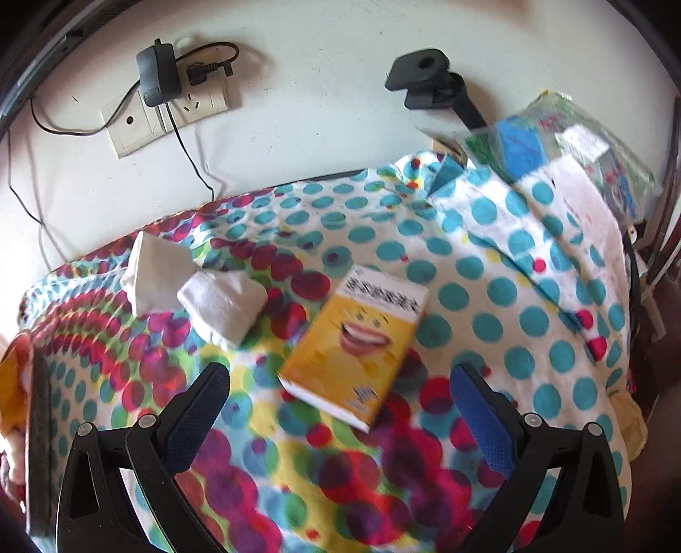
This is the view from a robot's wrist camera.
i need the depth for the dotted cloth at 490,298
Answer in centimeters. It's about 17.4 centimeters away.
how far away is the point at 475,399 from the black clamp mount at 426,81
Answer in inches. Estimated: 10.5 inches.
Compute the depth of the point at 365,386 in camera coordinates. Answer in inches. Close to 4.5 inches.
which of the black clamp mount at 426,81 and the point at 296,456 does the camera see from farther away The black clamp mount at 426,81 is farther.
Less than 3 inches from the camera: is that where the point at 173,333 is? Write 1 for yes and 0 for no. 0
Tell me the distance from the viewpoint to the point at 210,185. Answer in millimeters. Maybe 305 millimeters.
